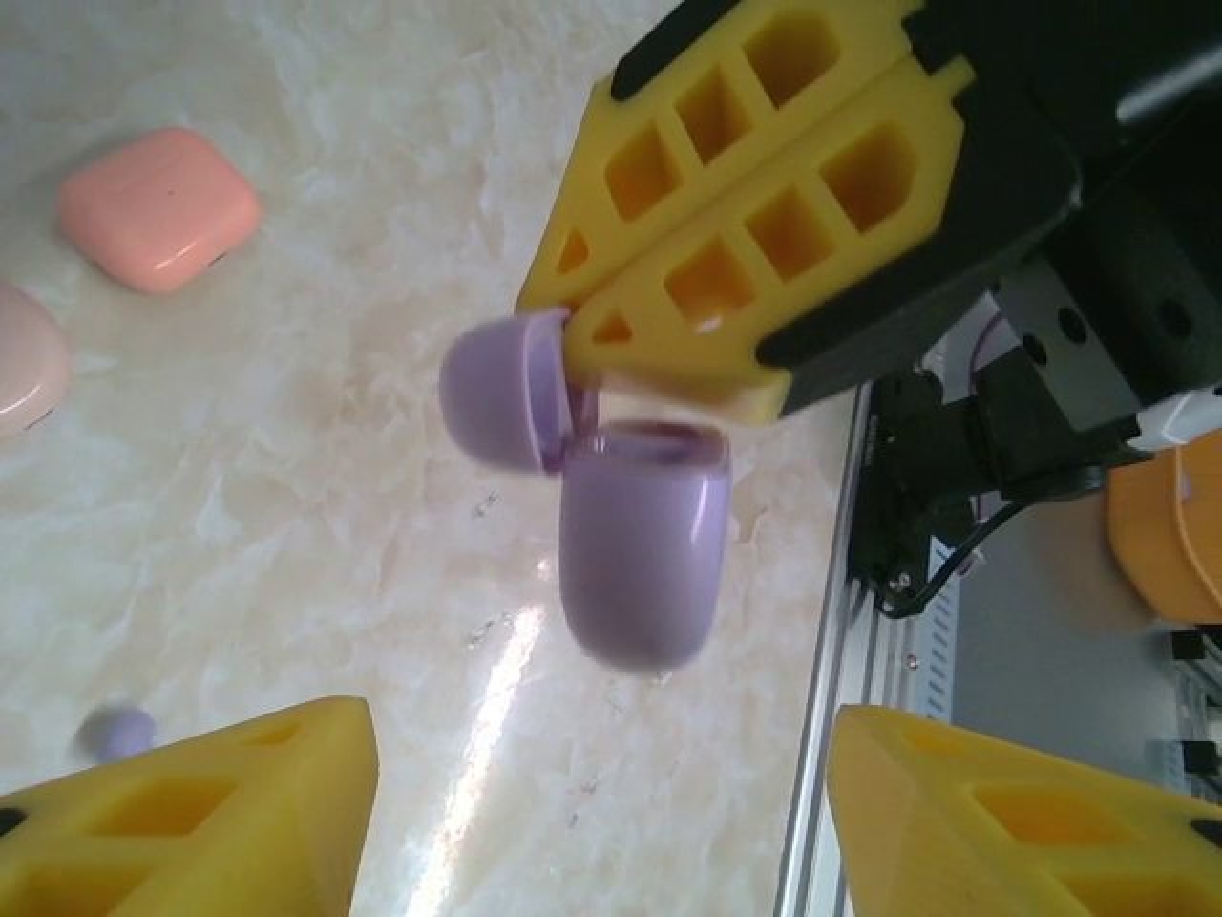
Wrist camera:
Operator: Would the left arm have the shorter reach to the pink case at column 159, row 209, if arms stood at the photo's left and right edges?
Robot: Yes.
Operator: When adding a border on one side to centre the pink case at column 159, row 209, which side gets the border, right or left?
Robot: Left.
